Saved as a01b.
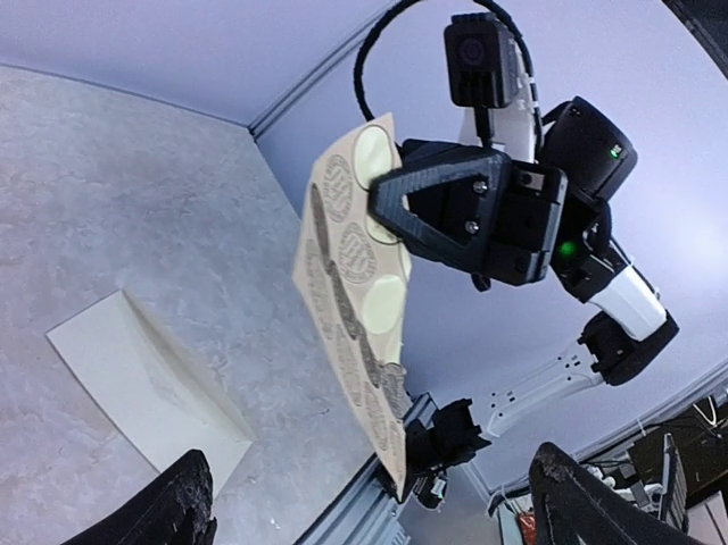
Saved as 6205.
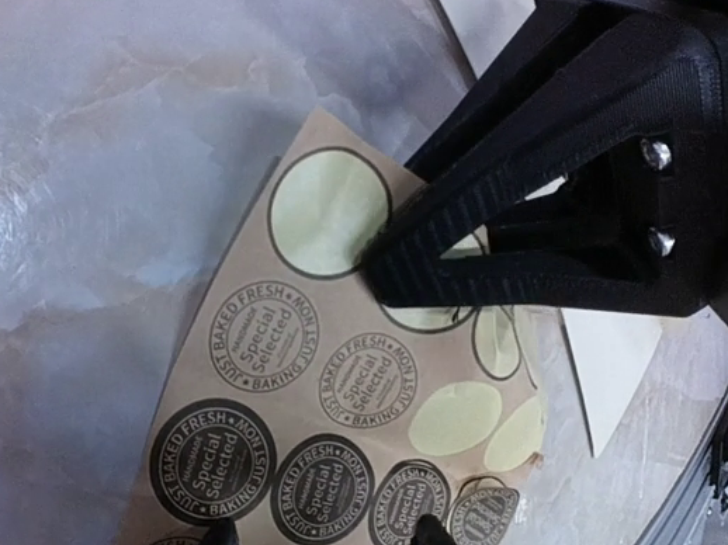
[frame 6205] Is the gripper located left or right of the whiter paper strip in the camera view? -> left
